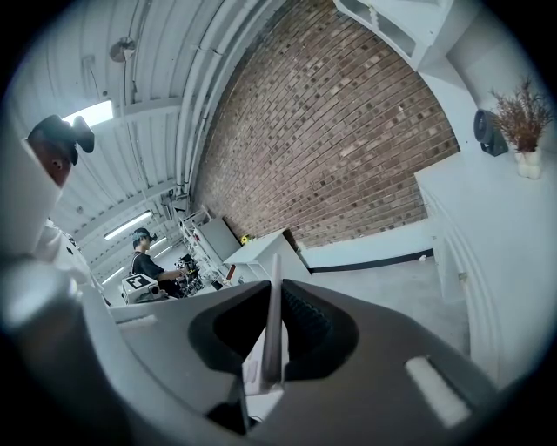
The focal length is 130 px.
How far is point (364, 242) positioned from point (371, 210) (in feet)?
1.104

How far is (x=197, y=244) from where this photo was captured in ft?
8.652

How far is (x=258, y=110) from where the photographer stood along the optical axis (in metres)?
1.100

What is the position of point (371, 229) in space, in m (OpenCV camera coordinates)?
(0.841, 0.101, 1.042)

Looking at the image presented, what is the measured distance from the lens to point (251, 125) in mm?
1232

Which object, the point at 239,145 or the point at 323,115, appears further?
the point at 239,145

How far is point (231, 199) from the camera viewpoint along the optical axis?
2.119 m

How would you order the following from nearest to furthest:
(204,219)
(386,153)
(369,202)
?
(386,153), (369,202), (204,219)

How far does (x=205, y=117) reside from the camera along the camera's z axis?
1367 millimetres

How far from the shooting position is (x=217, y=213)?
276.6 cm

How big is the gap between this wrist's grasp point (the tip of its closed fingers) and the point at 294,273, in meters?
1.560

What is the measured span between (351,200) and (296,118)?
0.841 m

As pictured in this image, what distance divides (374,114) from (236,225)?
8.139 ft

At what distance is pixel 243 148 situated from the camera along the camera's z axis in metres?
1.457

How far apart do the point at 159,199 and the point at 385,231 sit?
4.646m

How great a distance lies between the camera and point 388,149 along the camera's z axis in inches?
27.30

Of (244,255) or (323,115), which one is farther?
(244,255)

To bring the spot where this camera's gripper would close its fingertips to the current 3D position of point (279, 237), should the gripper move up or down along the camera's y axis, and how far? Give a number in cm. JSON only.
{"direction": "down", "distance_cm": 17.4}

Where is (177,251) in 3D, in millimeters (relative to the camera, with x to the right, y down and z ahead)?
(-5185, 1725, 5849)

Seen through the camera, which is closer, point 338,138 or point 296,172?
point 338,138

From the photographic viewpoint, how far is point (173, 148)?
1.865 meters

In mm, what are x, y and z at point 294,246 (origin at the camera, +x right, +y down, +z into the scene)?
(233, 391, 1769)

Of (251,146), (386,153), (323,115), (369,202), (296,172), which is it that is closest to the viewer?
(386,153)

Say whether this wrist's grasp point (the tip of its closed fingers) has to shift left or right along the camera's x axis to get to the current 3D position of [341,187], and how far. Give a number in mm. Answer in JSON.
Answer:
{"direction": "right", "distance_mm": 551}

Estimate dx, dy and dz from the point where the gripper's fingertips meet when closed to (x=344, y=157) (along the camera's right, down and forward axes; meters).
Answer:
(0.525, -0.527, 0.805)

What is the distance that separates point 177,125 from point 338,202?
8.223 feet

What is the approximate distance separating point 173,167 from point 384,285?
149.83 inches
